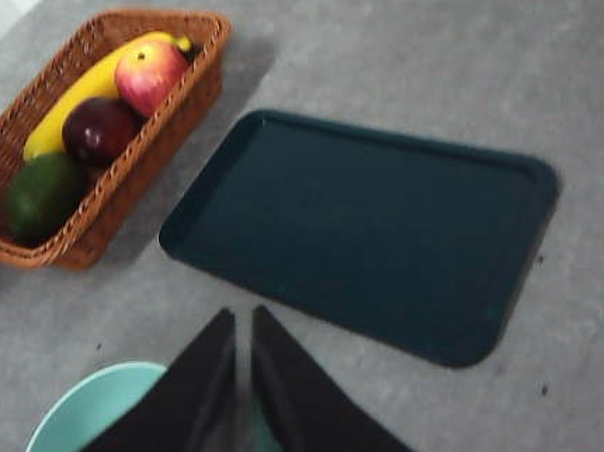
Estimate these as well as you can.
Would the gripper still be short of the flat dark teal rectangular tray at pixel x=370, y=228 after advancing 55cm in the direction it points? No.
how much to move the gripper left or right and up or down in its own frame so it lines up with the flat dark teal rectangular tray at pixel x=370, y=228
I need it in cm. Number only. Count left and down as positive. -9.2, 12.5
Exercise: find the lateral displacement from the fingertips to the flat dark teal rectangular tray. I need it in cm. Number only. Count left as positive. -9.2
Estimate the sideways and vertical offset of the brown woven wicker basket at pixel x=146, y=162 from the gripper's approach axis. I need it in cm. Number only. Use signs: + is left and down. 8.0, 11.2
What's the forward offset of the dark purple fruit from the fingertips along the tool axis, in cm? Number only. 42.0
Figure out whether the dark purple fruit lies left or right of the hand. left
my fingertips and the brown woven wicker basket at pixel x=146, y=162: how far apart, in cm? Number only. 42.8
